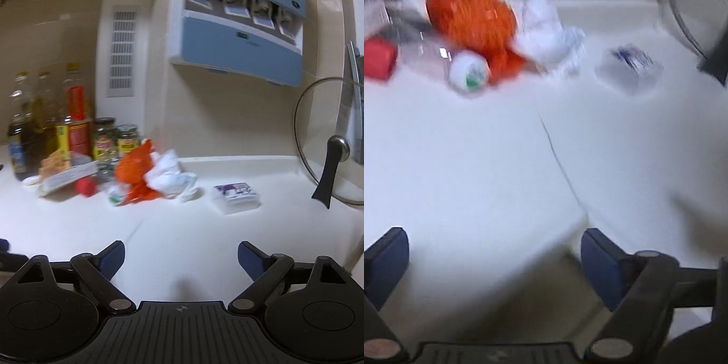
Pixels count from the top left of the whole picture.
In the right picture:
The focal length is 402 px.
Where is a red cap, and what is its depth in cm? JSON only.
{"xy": [376, 57], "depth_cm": 31.4}
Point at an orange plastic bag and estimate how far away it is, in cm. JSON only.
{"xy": [467, 12], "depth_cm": 33.8}
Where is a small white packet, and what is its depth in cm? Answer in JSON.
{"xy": [630, 65], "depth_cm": 43.1}
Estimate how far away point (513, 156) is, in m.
0.302
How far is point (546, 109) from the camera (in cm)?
36.7
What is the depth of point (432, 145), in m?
0.288
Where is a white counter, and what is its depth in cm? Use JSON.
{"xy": [400, 164], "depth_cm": 26.5}
